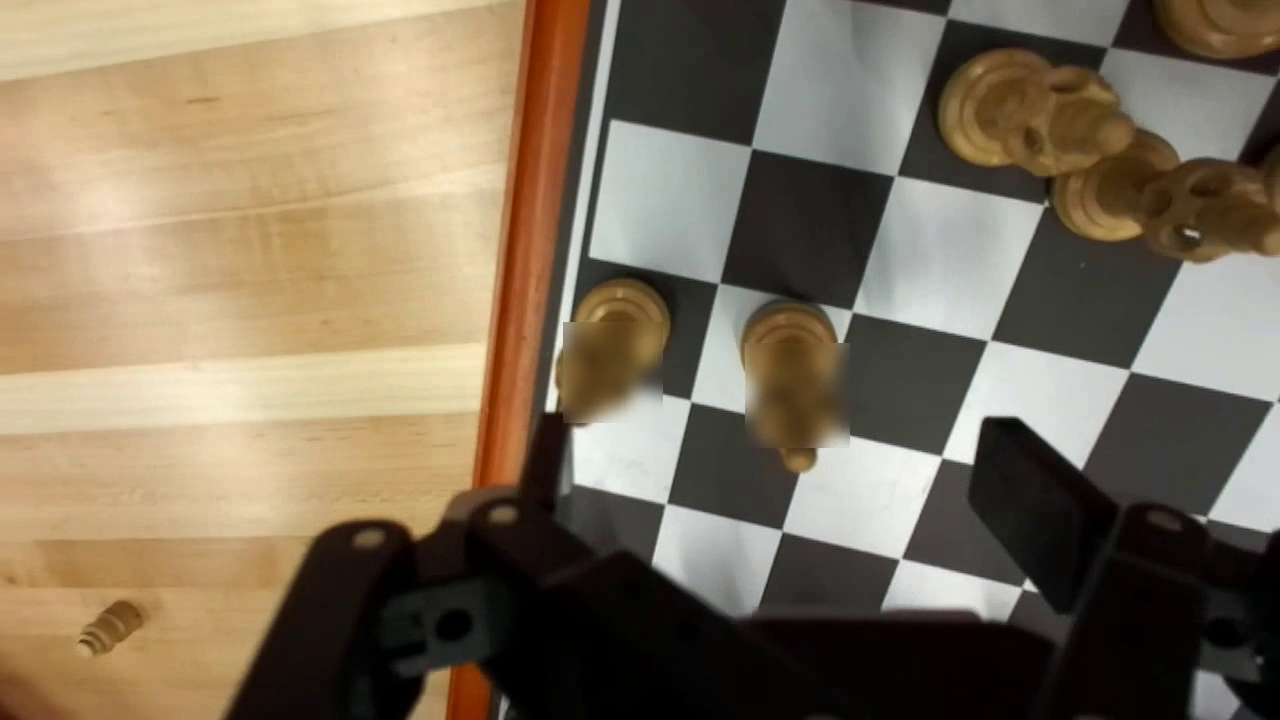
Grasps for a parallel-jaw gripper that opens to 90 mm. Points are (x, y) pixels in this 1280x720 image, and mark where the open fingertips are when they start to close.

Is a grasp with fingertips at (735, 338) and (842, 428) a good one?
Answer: Yes

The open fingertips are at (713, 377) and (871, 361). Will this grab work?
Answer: Yes

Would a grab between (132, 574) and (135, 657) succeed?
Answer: Yes

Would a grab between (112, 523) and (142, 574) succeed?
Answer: No

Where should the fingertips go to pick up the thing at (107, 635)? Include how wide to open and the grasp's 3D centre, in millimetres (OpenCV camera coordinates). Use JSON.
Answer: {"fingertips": [[91, 587], [157, 641]], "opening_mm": 38, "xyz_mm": [-239, 118, 340]}

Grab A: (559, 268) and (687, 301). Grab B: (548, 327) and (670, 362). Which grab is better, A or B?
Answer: B

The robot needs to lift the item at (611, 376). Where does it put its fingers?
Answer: [[542, 297], [684, 370]]

